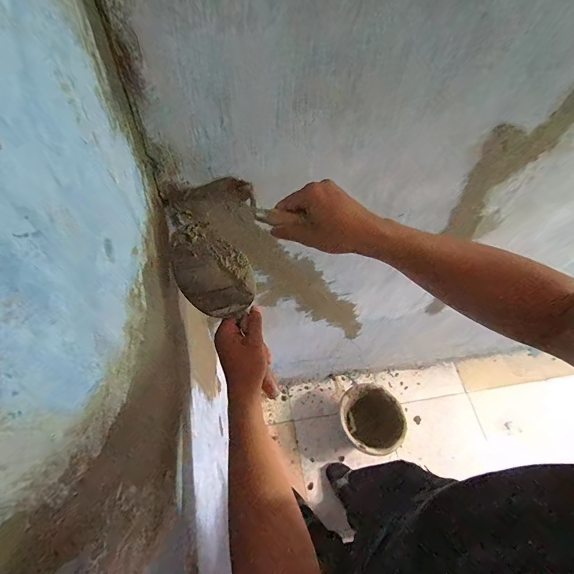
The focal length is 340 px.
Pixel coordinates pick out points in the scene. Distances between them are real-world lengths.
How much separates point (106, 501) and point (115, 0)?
1.294ft

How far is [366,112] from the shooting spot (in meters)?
0.444

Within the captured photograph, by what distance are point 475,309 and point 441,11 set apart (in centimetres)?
32.6

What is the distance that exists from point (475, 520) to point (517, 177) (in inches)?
21.58

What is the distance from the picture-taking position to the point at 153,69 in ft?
1.140

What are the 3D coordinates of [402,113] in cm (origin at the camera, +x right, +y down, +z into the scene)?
(15.8, -23.7, 46.2)

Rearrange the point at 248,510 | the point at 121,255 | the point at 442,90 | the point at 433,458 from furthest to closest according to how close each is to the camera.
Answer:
the point at 433,458, the point at 442,90, the point at 248,510, the point at 121,255

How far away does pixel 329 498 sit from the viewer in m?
1.302

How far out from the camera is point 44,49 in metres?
0.204

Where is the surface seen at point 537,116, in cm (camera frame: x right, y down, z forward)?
(36.6, -24.9, 49.3)

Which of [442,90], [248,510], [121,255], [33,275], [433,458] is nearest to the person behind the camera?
[33,275]

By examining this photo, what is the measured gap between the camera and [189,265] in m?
0.514

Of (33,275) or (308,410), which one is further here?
(308,410)

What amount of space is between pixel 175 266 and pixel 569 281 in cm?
49.1

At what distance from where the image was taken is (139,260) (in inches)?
13.83

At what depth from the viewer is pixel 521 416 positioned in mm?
1513

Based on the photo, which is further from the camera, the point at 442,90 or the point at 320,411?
the point at 320,411

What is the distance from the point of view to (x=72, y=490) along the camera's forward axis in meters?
0.168

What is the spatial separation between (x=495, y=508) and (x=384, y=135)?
466mm

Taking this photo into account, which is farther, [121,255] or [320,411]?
[320,411]

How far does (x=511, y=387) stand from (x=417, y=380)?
41.0 centimetres

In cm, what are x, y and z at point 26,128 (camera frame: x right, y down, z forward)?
(-13.4, -8.1, 17.3)

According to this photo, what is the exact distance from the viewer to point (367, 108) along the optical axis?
1.442ft
